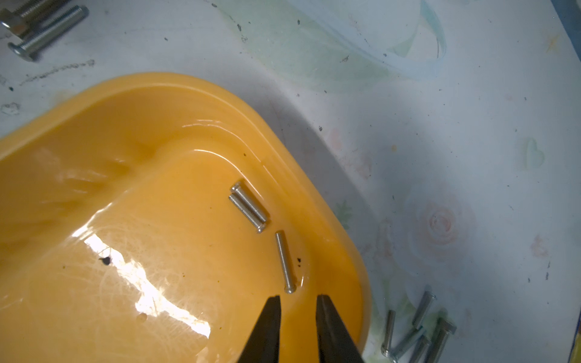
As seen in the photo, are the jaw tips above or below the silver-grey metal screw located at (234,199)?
below
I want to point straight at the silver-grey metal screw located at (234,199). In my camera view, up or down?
up
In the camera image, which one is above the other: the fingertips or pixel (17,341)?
the fingertips
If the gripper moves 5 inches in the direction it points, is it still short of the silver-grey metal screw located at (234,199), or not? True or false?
false
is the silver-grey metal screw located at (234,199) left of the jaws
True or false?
true
